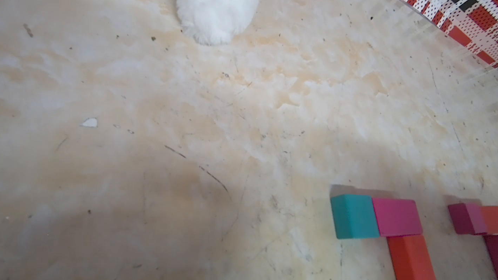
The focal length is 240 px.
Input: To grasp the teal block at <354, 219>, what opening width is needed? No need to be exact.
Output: around 3 cm
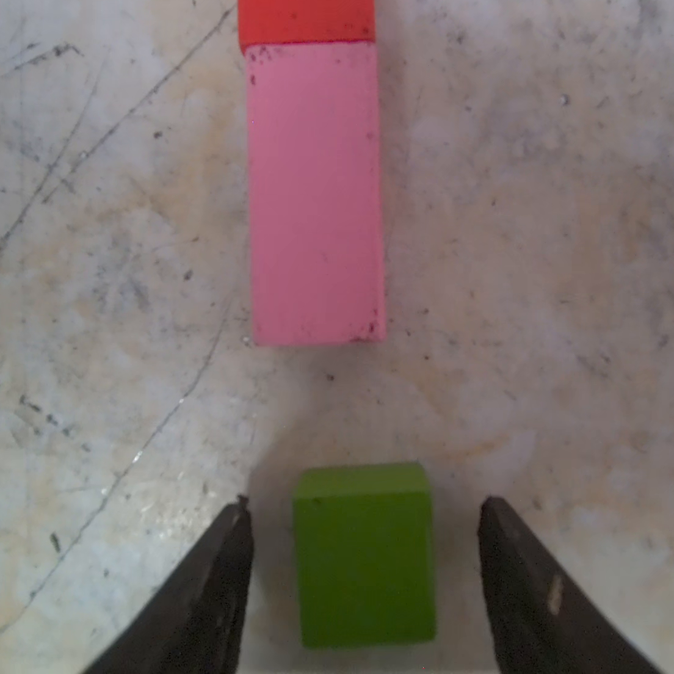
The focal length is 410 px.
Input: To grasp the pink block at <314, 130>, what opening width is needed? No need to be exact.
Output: around 3 cm
